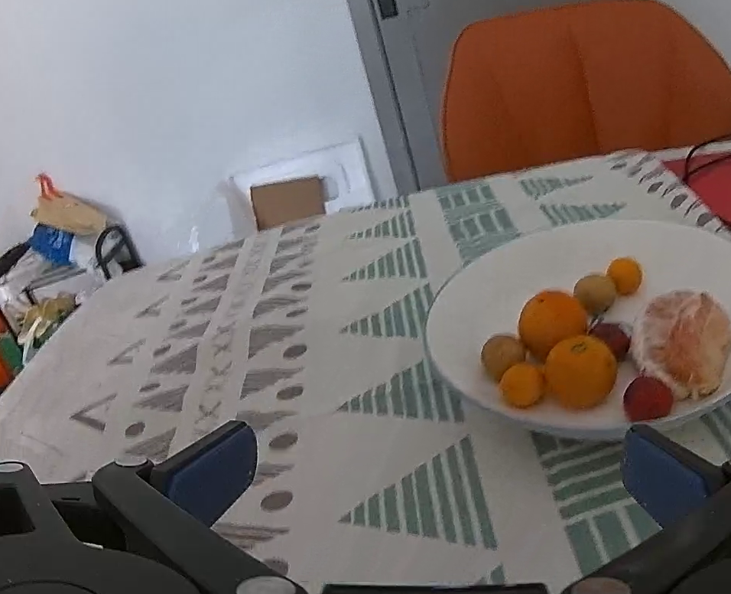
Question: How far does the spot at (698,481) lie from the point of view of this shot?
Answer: ~8.5 cm

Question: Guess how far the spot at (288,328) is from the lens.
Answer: ~44.0 cm

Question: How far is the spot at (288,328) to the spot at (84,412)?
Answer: ~18.8 cm

